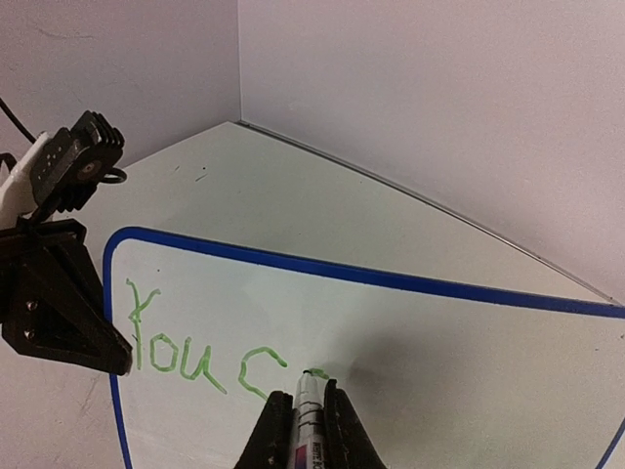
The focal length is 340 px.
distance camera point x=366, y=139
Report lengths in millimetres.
568 millimetres.

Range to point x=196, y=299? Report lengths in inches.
5.6 inches.

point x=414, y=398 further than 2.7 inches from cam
Yes.

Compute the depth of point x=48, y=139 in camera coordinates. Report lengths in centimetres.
13.1 centimetres.

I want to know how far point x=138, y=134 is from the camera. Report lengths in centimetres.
56.5 centimetres.

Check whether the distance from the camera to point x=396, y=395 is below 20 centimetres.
Yes.

